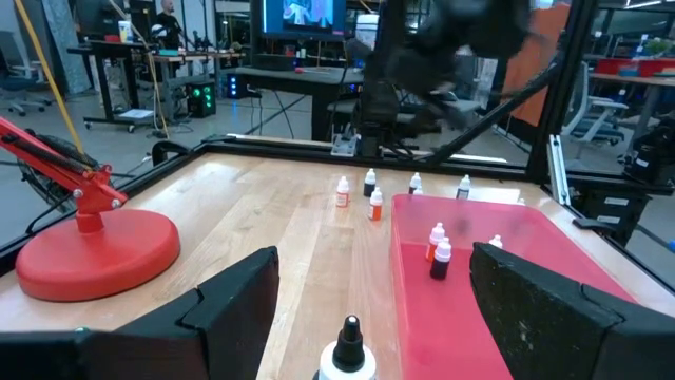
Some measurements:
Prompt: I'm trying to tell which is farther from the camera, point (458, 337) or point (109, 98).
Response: point (109, 98)

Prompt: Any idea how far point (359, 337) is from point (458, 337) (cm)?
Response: 19.8 cm

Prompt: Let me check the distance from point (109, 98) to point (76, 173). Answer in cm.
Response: 408.8 cm

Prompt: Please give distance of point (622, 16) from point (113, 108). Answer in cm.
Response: 598.3 cm

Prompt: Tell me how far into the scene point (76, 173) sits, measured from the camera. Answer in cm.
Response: 36.2 cm

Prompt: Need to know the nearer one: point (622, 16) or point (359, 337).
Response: point (359, 337)

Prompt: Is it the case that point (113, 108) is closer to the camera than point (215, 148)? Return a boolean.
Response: false

